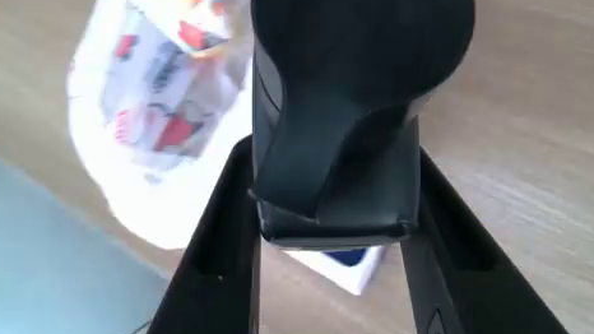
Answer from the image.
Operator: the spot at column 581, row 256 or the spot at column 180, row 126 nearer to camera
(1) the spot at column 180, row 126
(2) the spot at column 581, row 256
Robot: 2
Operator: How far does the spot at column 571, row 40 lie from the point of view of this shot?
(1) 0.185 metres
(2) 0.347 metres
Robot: 2
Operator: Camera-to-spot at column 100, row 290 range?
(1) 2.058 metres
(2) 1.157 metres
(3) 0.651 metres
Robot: 2
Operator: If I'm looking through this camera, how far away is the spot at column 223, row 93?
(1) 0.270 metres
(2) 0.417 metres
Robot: 2
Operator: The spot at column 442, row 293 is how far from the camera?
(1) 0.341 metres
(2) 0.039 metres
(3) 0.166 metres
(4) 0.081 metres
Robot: 4
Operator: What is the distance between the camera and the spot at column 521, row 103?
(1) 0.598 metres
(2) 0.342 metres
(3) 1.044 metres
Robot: 2
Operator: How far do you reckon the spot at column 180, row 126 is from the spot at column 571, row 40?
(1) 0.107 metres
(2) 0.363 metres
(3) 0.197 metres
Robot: 2
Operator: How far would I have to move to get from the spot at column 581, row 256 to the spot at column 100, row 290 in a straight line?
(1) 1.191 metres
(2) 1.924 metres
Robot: 1
